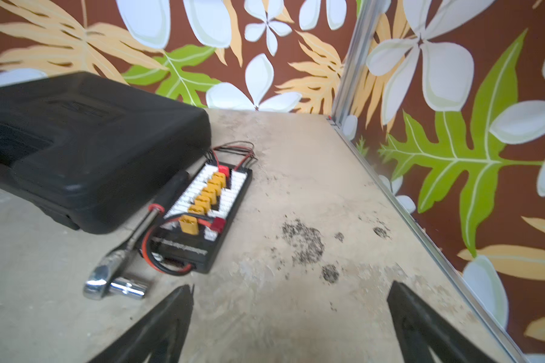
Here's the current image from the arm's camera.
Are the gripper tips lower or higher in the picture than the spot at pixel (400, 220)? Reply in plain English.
In the picture, the gripper tips appear lower than the spot at pixel (400, 220).
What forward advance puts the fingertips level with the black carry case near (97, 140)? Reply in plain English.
Ignoring sideways offset, the black carry case near (97, 140) is ahead of the fingertips along the tool axis by 13.6 centimeters.
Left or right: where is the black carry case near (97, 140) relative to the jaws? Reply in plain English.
To center on the black carry case near (97, 140), the arm must translate left.
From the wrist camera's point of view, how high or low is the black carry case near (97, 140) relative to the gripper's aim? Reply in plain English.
In the gripper frame, the vertical correction needed to align with the black carry case near (97, 140) is 3.0 centimeters up.
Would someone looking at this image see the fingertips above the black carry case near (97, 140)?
No.
